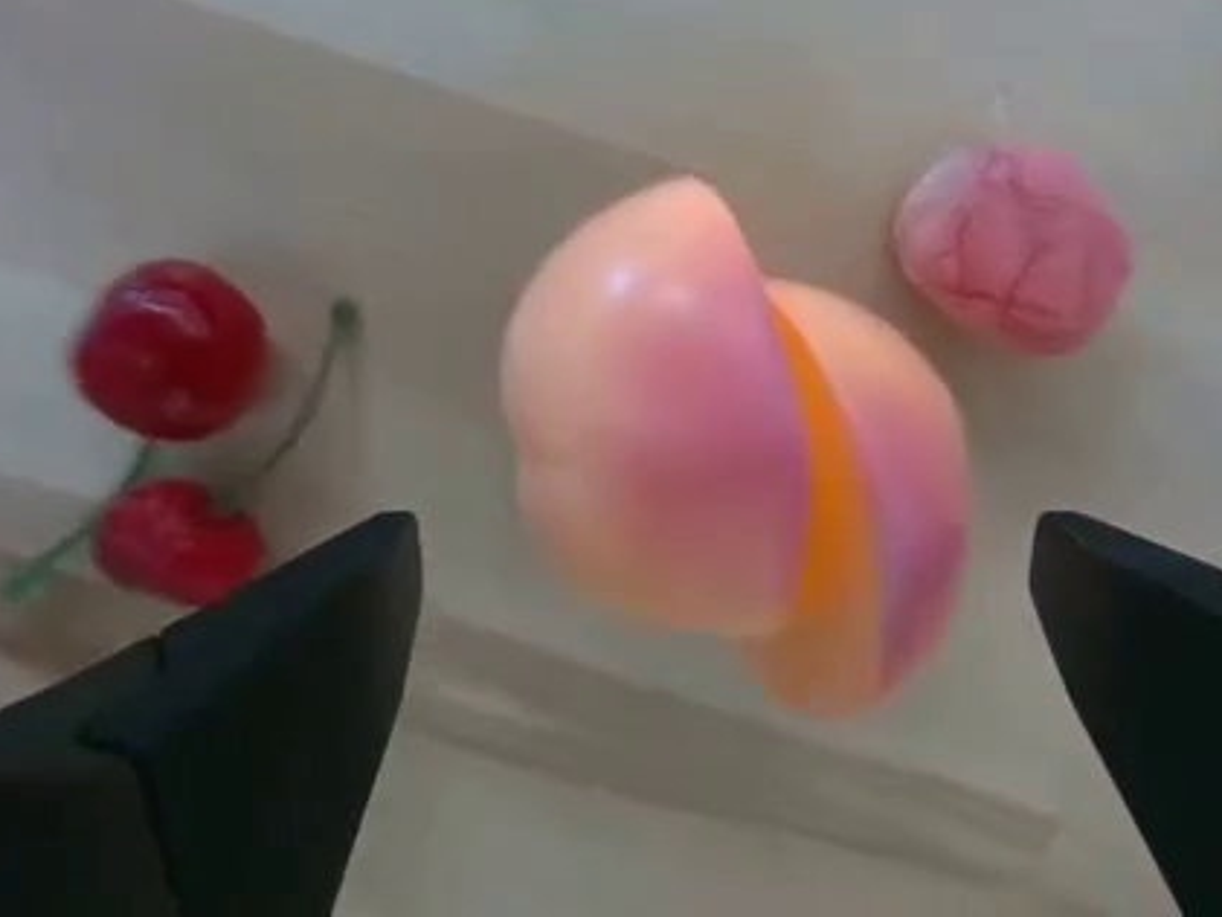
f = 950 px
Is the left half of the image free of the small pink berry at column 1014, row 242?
Yes
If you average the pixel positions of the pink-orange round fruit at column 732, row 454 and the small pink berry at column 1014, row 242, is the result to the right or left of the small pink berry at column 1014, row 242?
Left
